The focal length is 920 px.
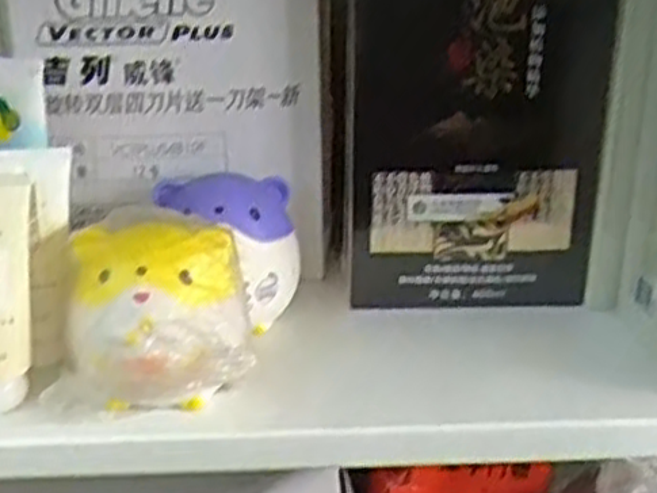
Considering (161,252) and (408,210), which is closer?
(161,252)

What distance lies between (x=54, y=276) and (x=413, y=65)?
204mm

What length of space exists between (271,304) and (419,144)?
0.375ft

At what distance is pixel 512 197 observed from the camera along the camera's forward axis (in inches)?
19.20

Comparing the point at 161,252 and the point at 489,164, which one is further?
the point at 489,164

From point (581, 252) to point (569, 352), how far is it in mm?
55

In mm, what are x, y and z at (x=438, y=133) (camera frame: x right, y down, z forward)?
(57, -59, 481)

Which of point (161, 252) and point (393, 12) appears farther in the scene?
point (393, 12)

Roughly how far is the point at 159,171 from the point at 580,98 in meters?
0.229

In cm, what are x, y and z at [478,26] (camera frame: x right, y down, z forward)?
(7.4, -10.8, 45.3)

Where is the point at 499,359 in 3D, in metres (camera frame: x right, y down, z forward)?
(0.092, 0.061, 0.501)

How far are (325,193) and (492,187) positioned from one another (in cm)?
10.0

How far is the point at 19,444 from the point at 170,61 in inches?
8.31

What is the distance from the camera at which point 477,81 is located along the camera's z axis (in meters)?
0.465

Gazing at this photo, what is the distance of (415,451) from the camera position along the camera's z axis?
40.7 centimetres

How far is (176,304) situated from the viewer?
0.394m

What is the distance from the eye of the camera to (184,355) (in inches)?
15.52

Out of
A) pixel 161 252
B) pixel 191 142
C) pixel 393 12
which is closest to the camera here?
pixel 161 252

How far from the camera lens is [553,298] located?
1.690 feet

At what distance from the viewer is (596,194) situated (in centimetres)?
48.3

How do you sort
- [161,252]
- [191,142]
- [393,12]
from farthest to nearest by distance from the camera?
[191,142] > [393,12] > [161,252]

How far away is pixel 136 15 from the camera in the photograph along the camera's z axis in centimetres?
47.8

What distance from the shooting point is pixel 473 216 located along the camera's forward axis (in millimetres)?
490
